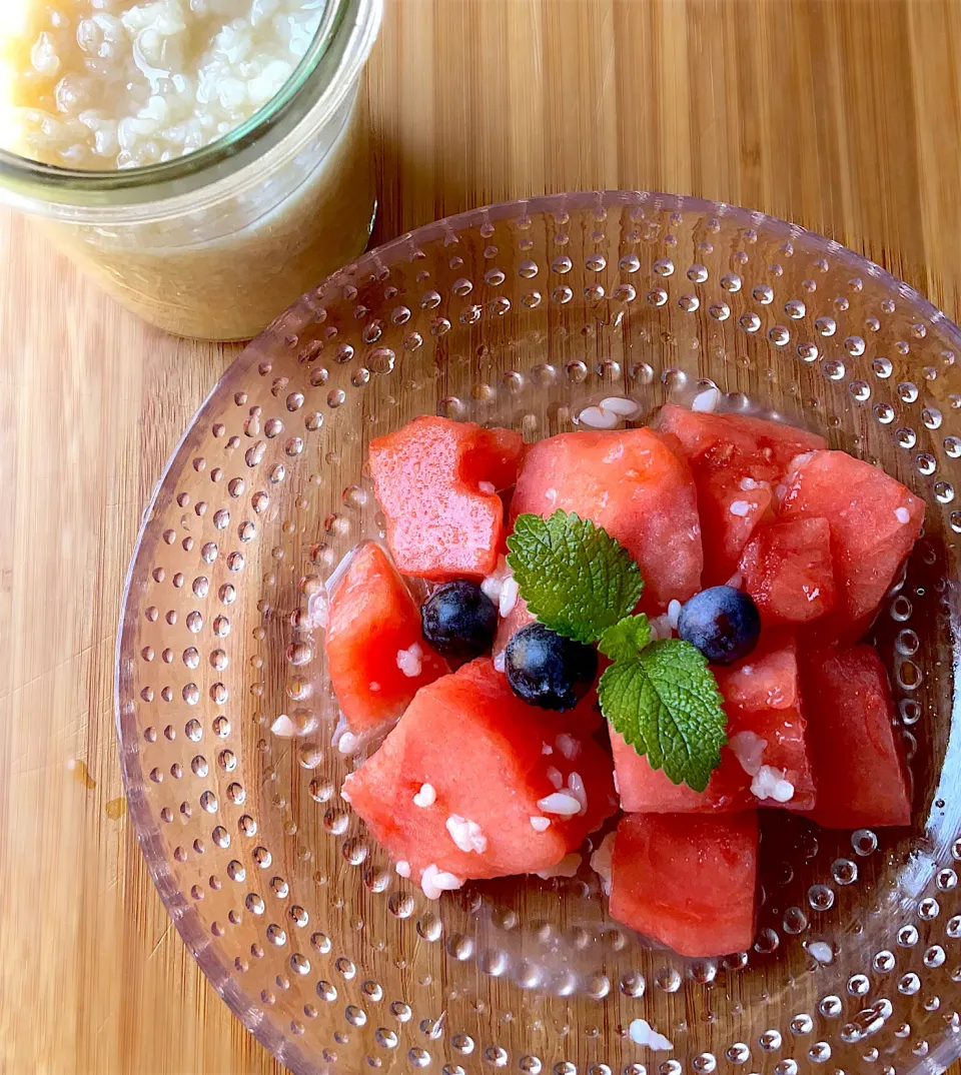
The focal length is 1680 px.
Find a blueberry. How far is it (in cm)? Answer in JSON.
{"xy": [550, 668], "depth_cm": 28.2}
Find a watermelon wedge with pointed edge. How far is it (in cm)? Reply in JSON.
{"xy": [479, 782], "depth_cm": 28.8}
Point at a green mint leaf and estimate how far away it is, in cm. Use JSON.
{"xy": [668, 710], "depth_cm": 27.7}
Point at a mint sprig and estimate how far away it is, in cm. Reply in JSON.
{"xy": [641, 664], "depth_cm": 28.4}
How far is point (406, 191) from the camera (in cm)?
34.6
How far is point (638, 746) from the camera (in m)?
0.277
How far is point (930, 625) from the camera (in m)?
0.314
